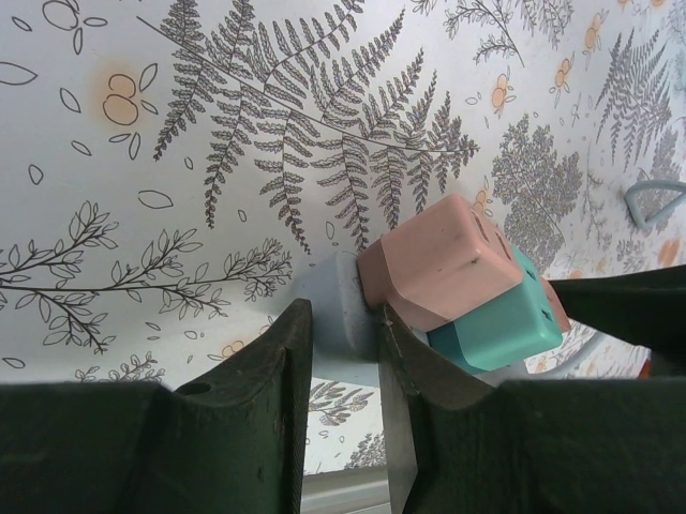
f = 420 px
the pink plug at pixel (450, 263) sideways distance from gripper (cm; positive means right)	3.4
